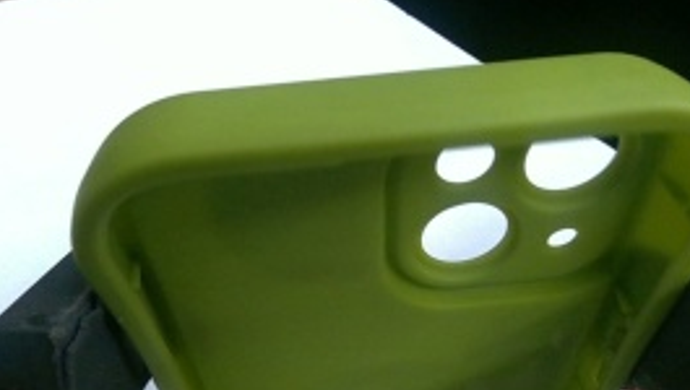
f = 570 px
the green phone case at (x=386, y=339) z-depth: 0.087 metres.
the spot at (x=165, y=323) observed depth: 0.077 metres.
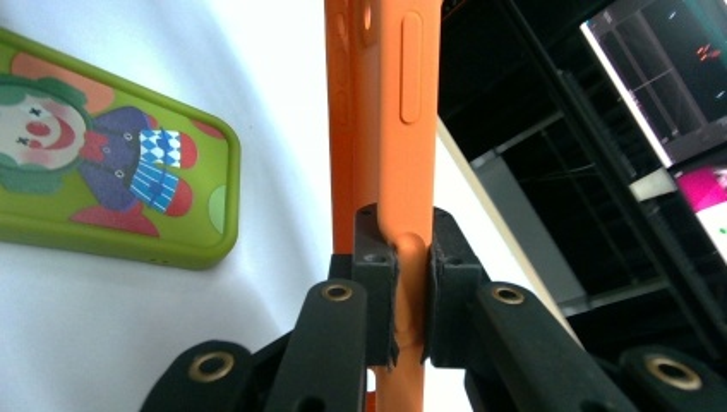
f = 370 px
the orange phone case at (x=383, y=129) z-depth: 0.073 metres.
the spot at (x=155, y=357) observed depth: 0.129 metres.
